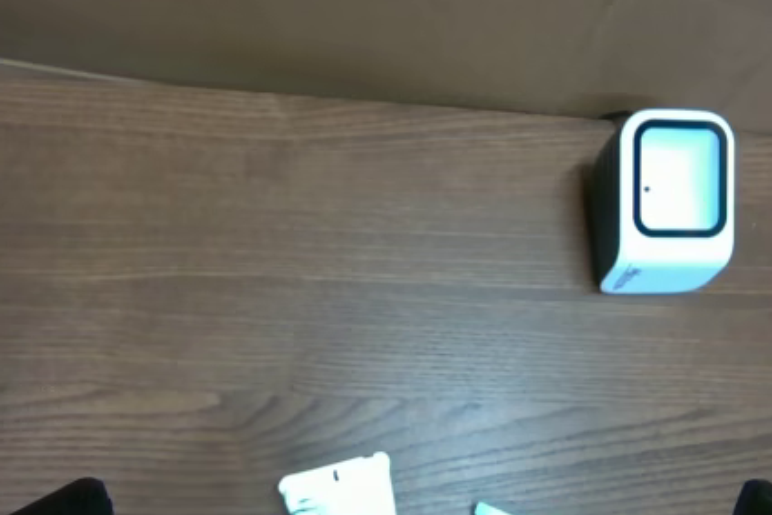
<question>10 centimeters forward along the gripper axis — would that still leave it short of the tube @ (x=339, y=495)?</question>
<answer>Yep</answer>
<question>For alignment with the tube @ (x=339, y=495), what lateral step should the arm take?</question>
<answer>Left: 4.6 centimeters</answer>
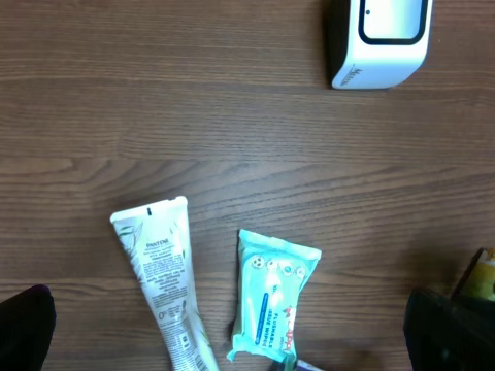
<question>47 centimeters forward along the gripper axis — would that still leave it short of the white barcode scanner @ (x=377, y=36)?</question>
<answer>Nope</answer>
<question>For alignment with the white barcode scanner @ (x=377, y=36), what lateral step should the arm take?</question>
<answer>Right: 15.5 centimeters</answer>
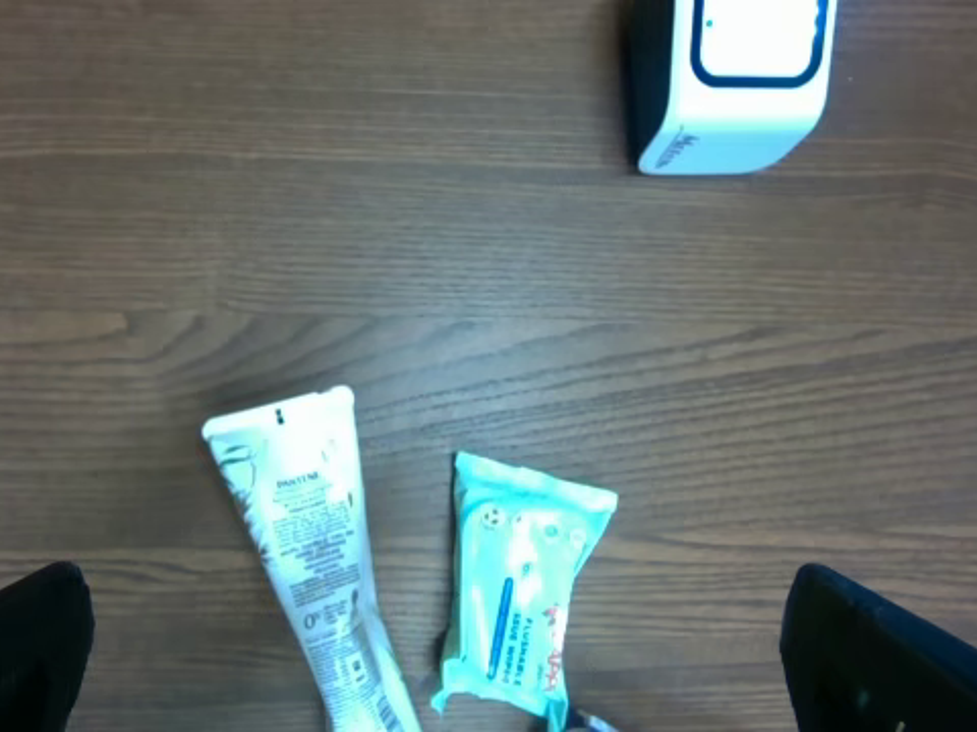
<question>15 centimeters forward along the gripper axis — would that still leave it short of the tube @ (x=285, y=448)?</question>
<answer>Yep</answer>
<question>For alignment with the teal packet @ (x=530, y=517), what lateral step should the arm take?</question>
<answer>Right: 5.5 centimeters</answer>
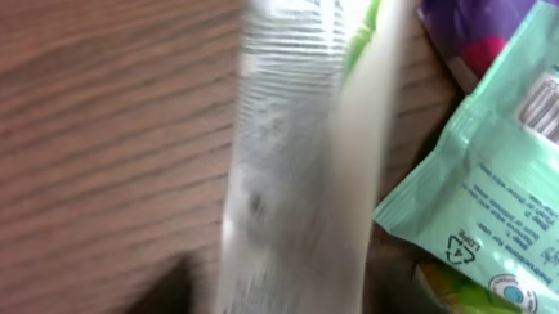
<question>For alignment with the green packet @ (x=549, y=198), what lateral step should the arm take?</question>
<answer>Right: 7.4 centimeters</answer>
